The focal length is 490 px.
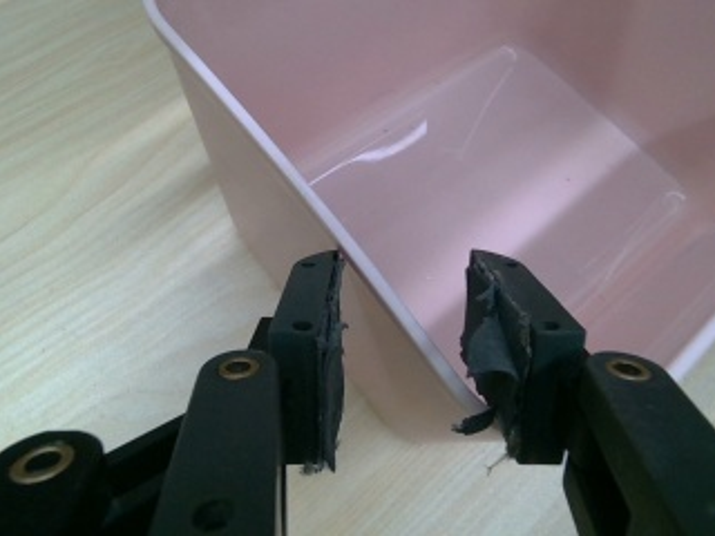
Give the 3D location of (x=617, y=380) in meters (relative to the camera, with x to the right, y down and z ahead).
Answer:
(0.036, 0.016, 0.066)

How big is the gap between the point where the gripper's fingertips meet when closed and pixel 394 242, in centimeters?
12.9

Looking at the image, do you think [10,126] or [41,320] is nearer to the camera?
[41,320]

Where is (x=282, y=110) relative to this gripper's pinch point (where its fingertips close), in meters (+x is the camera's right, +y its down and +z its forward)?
(-0.043, -0.075, 0.096)

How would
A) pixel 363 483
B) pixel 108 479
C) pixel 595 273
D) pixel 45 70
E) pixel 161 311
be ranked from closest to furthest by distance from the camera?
pixel 108 479 < pixel 363 483 < pixel 161 311 < pixel 595 273 < pixel 45 70

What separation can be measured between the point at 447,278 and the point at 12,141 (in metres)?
0.231

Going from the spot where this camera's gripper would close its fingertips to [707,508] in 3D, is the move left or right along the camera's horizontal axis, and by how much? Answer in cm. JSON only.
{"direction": "right", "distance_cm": 2.3}

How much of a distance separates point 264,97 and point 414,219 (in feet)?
0.309

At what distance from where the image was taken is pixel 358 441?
20.5 centimetres

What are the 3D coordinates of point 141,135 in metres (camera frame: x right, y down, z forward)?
(-0.113, -0.070, 0.255)

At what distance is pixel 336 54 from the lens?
20.8 centimetres

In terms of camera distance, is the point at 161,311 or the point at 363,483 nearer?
the point at 363,483

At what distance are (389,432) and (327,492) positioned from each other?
3.5cm

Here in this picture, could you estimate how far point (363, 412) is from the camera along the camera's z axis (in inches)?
8.25

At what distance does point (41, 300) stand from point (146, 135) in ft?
0.318

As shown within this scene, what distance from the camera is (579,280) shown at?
239 mm

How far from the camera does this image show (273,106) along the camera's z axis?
20.4 cm

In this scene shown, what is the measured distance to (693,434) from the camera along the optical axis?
0.056m

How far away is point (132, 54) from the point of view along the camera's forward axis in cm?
27.4

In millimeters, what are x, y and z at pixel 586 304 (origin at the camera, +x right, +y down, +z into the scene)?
(112, 18, 234)

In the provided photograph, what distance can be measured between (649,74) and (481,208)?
10.7 cm

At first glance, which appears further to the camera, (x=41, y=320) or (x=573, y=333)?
(x=41, y=320)

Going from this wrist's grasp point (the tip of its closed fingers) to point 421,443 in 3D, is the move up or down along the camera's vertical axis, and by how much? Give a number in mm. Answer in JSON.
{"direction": "down", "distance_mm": 65}

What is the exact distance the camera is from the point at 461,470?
0.667ft

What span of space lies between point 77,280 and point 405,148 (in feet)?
0.570

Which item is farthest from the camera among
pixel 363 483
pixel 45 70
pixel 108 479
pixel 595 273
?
pixel 45 70

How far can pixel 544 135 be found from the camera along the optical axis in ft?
0.889
